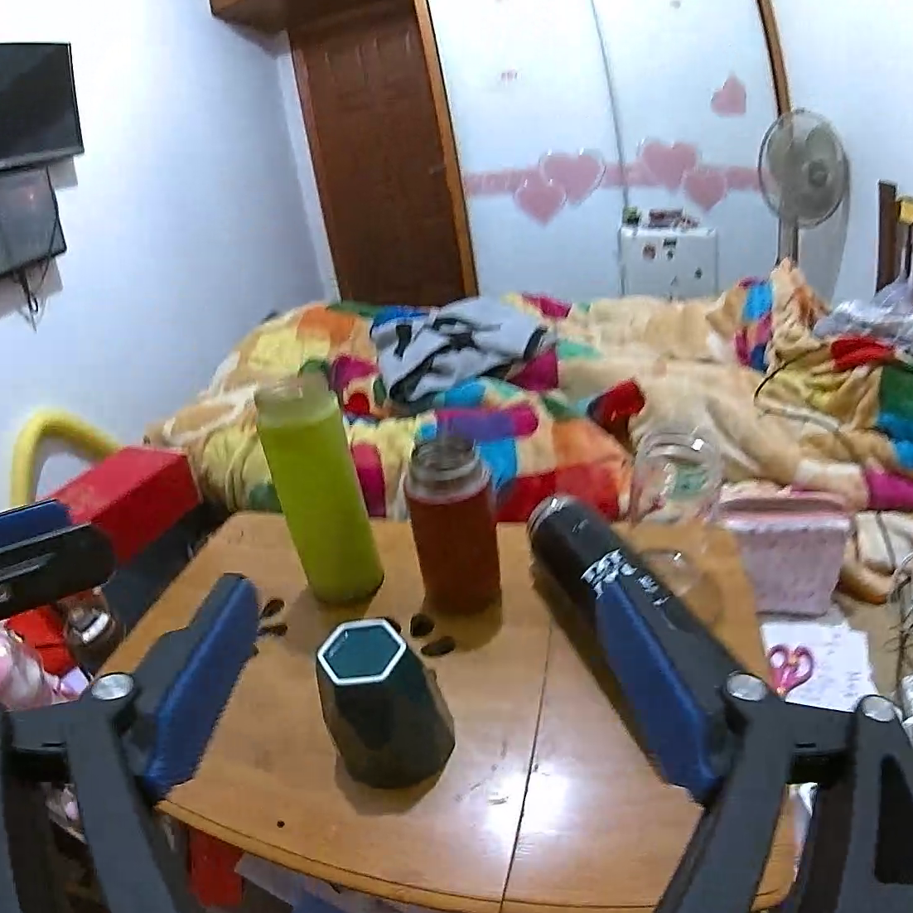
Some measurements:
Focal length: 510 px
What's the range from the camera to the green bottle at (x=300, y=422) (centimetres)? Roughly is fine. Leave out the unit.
34
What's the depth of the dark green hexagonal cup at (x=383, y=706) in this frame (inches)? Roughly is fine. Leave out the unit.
9
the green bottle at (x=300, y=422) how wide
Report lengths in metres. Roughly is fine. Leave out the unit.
0.06
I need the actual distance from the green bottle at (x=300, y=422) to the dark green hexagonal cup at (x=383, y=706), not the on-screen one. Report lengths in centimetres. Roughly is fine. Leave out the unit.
19
